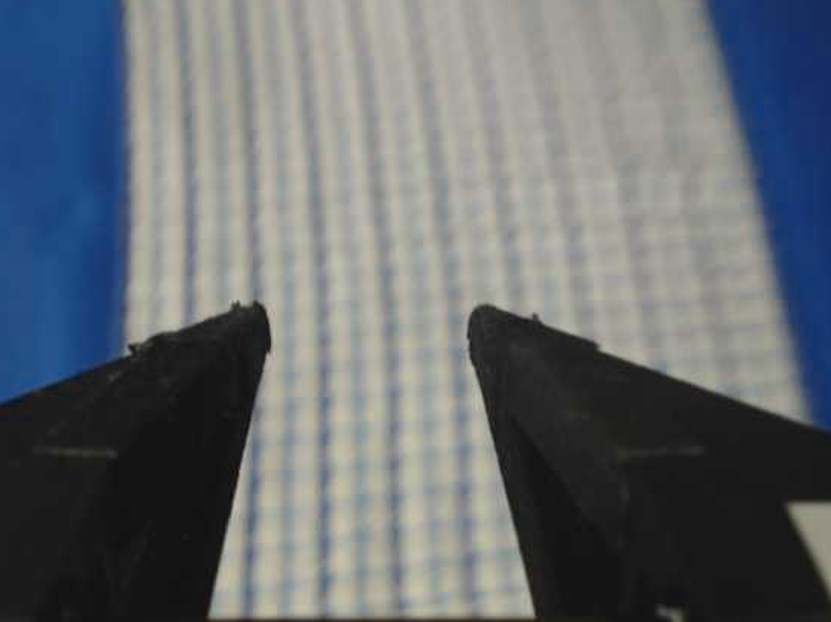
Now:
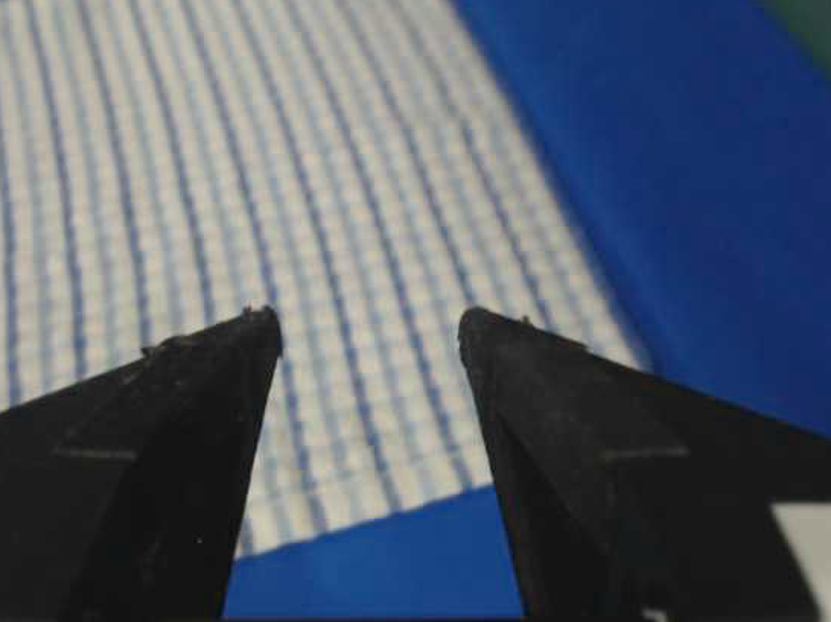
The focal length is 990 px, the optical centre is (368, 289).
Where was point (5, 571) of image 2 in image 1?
on the gripper
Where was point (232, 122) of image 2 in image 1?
[438, 120]
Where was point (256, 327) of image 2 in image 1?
on the gripper
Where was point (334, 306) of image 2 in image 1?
hidden
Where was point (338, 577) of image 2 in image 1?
out of view
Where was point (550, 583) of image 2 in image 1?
on the gripper
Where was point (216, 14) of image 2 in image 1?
out of view
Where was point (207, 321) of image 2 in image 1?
[390, 373]
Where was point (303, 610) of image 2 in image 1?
out of view
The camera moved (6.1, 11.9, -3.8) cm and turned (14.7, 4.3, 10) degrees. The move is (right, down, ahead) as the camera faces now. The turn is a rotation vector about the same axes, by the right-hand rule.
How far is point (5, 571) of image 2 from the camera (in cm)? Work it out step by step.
Match in image 1: it moves with the camera, so can't triangulate
Depth ≈ 7.7 cm
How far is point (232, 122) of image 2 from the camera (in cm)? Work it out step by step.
Match in image 1: (438, 120)
Lens distortion: small
With the camera's turn undone = (438, 120) rotated by (-14.7, -4.3, -10) degrees = (355, 372)
Disparity in y = 372 − 122 = 250 px
Pixels from centre = 372 − 289 = 83 px
Depth = (focal length × move down − pixels from centre × move ahead) ÷ disparity = (990 × 11.9 − 83 × (-3.8)) ÷ 250 = (11781 − (-315.4)) ÷ 250 = 12096.4 ÷ 250 = 48.4 cm
